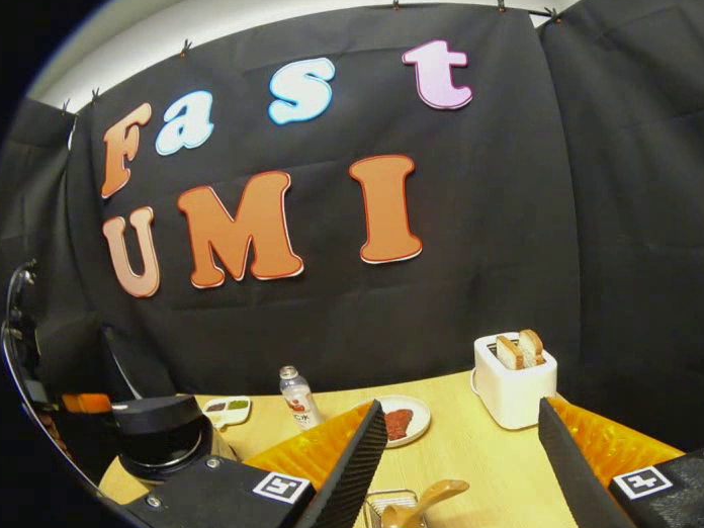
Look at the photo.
Prompt: As seen in the photo, which lies farther from the camera: point x=428, y=440 or point x=214, y=200?
Response: Point x=214, y=200.

Prompt: As seen in the photo, which lies farther from the camera: point x=310, y=417 or point x=465, y=460?
Response: Point x=310, y=417.

Prompt: Find the depth of point x=321, y=262. I need it in inches. No need to be exact. Spell it out.
Response: Thirty-four inches.

Prompt: please estimate depth for point x=449, y=387
I need it in inches. No need to be exact. Spell it out.
Response: Twenty-nine inches.

Prompt: Tell me how far into the scene point x=699, y=414 sits, measured from the camera. I need it in inches. No need to be exact. Spell it out.
Response: Thirteen inches.

